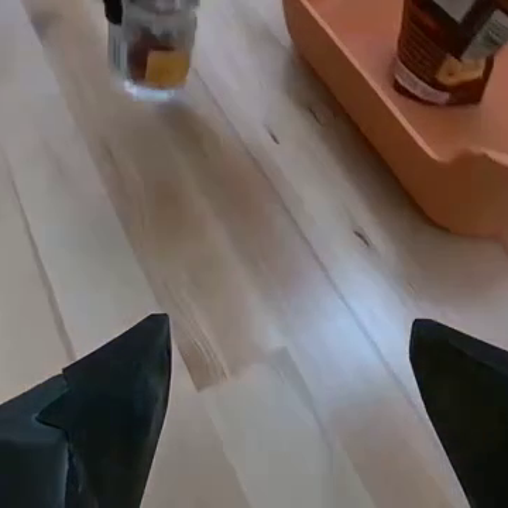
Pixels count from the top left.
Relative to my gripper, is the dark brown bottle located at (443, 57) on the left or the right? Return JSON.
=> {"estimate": "right"}
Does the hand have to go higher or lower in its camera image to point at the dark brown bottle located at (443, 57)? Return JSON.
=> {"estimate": "up"}
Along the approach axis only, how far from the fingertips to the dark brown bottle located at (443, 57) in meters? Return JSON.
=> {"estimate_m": 0.141}
